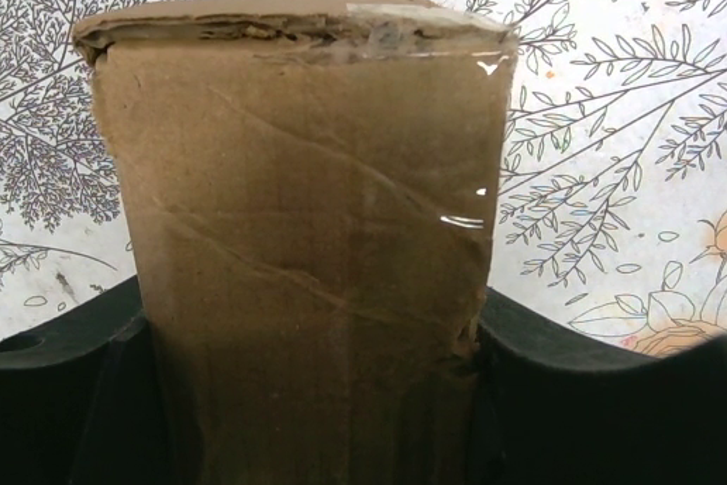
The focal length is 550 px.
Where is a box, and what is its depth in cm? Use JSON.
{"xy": [306, 141], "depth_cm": 7.0}
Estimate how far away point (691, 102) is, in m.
0.16
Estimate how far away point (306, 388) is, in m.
0.08
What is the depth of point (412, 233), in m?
0.08
